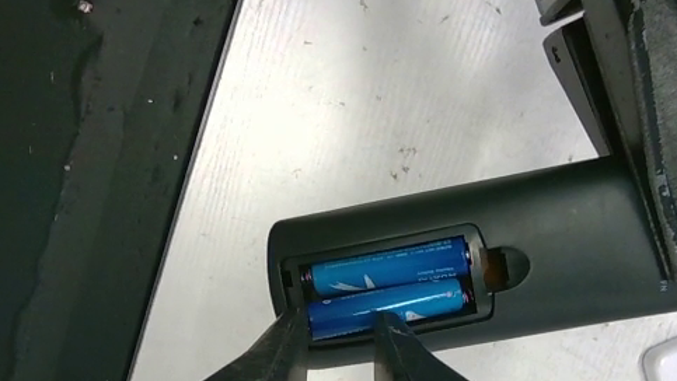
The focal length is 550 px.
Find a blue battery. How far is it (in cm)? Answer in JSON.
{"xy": [442, 258], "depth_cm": 15.0}
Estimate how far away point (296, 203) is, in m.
0.328
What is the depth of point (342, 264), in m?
0.155
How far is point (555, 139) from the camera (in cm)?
33.2
